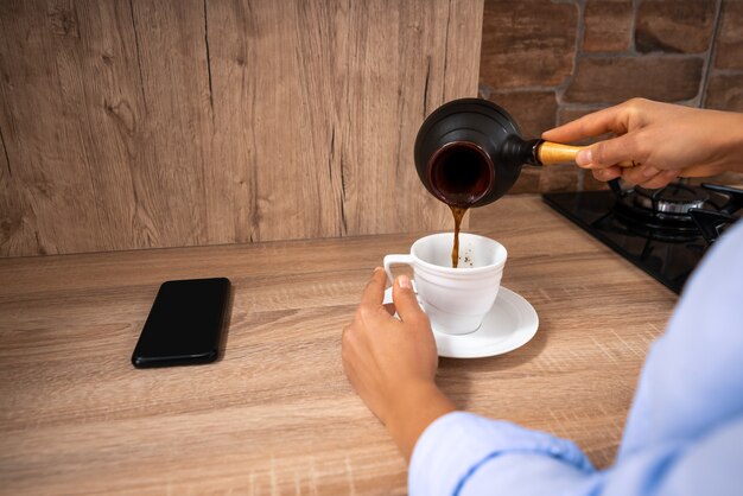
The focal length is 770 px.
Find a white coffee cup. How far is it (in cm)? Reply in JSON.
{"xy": [452, 284], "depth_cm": 65.6}
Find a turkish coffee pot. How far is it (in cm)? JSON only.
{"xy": [478, 153], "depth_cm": 71.9}
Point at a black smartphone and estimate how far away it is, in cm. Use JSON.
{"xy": [184, 324], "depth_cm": 70.8}
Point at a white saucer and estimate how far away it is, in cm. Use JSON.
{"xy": [493, 329], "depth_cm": 70.0}
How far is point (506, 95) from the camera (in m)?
1.074
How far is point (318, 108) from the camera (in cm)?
86.5
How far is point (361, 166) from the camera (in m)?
0.904
